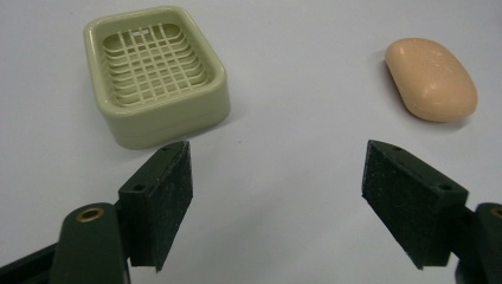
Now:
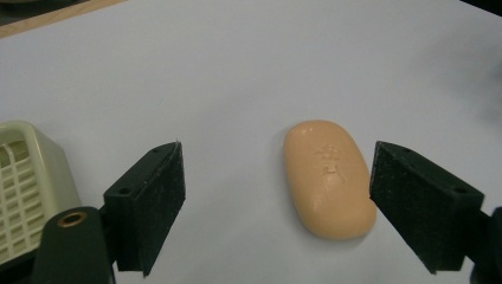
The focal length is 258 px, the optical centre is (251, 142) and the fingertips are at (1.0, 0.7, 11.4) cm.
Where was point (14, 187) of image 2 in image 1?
[173, 58]
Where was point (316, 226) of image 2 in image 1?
[422, 111]
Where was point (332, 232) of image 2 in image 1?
[437, 114]
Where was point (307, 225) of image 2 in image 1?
[412, 111]
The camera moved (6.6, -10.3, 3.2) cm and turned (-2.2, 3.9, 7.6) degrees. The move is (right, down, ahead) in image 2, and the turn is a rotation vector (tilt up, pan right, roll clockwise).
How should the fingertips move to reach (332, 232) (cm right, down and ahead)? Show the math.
Match in image 1: (437, 114)
Lens distortion: small
With the camera's turn undone = (437, 114) rotated by (2.2, -3.9, -7.6) degrees = (407, 83)
Parallax in y = 83 - 232 = -149 px
Pixels from centre = 83 - 142 = -59 px
Depth = (focal length * move down - pixels from centre * move ahead) / parallax = (258 * (-10.3) - (-59) * 3.2) / (-149) = (-2657.4 - (-188.8)) / (-149) = -2468.6 / (-149) = 16.6 cm
Right of the camera = (x - centre x) * depth / focal length = (332 - 251) * 16.6 / 258 = 5.2 cm
Down from the camera = (y - centre y) * depth / focal length = (232 - 142) * 16.6 / 258 = 5.8 cm
From the fingertips = (right, down, depth) - fingertips = (5.2, 5.8, 16.6) - (1.0, 0.7, 11.4) = (4.2, 5.1, 5.2) cm
Between the fingers? no
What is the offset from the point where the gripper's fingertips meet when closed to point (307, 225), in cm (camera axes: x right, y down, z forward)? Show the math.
Match in image 1: (412, 111)
Lens distortion: small
With the camera's turn undone = (412, 111) rotated by (2.2, -3.9, -7.6) degrees = (384, 83)
Parallax in y = 83 - 225 = -142 px
Pixels from centre = 83 - 142 = -59 px
Depth = (focal length * move down - pixels from centre * move ahead) / parallax = (258 * (-10.3) - (-59) * 3.2) / (-142) = (-2657.4 - (-188.8)) / (-142) = -2468.6 / (-142) = 17.4 cm
Right of the camera = (x - centre x) * depth / focal length = (307 - 251) * 17.4 / 258 = 3.8 cm
Down from the camera = (y - centre y) * depth / focal length = (225 - 142) * 17.4 / 258 = 5.6 cm
From the fingertips = (right, down, depth) - fingertips = (3.8, 5.6, 17.4) - (1.0, 0.7, 11.4) = (2.8, 4.9, 6.0) cm
Between the fingers? no
